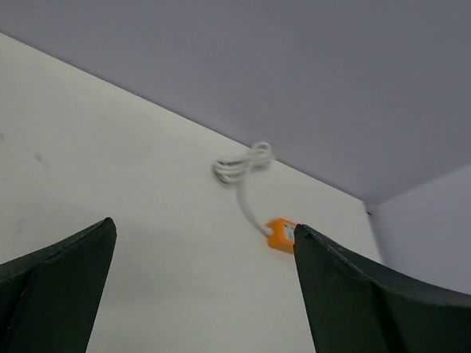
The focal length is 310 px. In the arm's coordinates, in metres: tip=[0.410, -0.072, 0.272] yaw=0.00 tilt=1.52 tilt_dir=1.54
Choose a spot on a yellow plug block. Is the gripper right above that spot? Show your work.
Yellow plug block: at (281, 239)
Going straight down, the gripper lands at: (67, 324)
Error right in the picture ≈ 0.306 m
Error up in the picture ≈ 0.181 m
Picture right, in the arm's axes = (cos(yaw), sin(yaw)) = (cos(0.00), sin(0.00)) = (1.000, 0.000)
Picture up, in the arm's axes = (-sin(yaw), cos(yaw)) = (0.000, 1.000)
Move = error right * picture right + error up * picture up = 0.306 * (1.000, 0.000) + 0.181 * (0.000, 1.000) = (0.306, 0.181) m
Goal = tip + move = (0.410, -0.072) + (0.306, 0.181) = (0.716, 0.109) m
Length of the move = sqrt(0.306^2 + 0.181^2) = 0.356 m
Lined up (within 0.02 m)? 0.356 >= 0.02, so no
